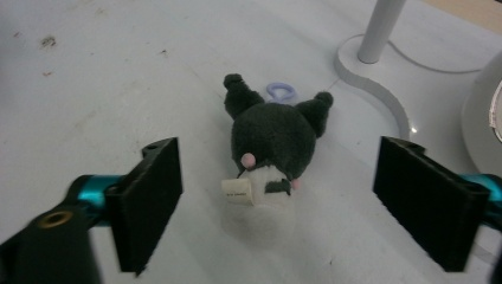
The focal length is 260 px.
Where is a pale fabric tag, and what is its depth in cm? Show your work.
Location: (236, 187)
Endpoints: (224, 192), (251, 192)
Size in pixels = 251 − 224 = 27 px
Physical size ≈ 1.6 cm
Distance from the camera = focal length × physical size ÷ size in pixels = 260 × 1.6 ÷ 27 = 15.4 cm
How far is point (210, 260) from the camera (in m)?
0.19
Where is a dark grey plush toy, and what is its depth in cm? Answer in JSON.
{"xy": [277, 129], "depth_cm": 17.4}
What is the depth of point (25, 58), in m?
0.30
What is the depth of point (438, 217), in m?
0.07
